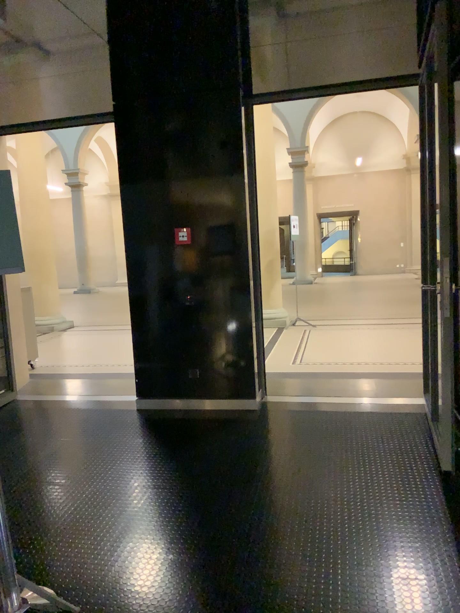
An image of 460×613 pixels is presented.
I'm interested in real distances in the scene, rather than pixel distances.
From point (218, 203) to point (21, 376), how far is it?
2.37 metres

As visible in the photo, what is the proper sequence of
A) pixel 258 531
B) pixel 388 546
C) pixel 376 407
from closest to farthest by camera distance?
pixel 388 546 < pixel 258 531 < pixel 376 407

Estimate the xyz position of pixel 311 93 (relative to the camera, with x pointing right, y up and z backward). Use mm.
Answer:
(672, 1682, -4141)

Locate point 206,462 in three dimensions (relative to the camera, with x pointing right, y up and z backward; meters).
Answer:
(-0.15, -1.06, -3.31)

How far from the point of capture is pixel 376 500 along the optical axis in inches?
108

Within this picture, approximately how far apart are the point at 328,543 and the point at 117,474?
1.43 meters

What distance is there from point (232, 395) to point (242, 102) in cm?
244

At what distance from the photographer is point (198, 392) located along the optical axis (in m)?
4.58

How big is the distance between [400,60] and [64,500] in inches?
160

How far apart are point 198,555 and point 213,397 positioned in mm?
2178

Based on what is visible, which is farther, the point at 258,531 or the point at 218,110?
the point at 218,110

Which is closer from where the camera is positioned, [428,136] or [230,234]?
[428,136]

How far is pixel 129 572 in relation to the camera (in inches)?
91.2

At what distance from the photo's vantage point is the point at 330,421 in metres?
3.86

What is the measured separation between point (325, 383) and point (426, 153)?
2.36 m

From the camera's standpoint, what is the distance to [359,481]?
116 inches

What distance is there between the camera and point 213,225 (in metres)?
4.14

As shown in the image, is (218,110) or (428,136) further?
(218,110)

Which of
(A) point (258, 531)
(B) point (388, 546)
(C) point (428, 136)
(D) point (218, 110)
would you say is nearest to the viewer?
(B) point (388, 546)

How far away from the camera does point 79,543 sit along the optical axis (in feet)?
8.35

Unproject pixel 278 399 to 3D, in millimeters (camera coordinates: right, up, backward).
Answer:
(454, -930, -4719)

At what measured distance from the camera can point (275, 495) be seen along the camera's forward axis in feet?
9.35

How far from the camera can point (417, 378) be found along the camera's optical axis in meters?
4.62
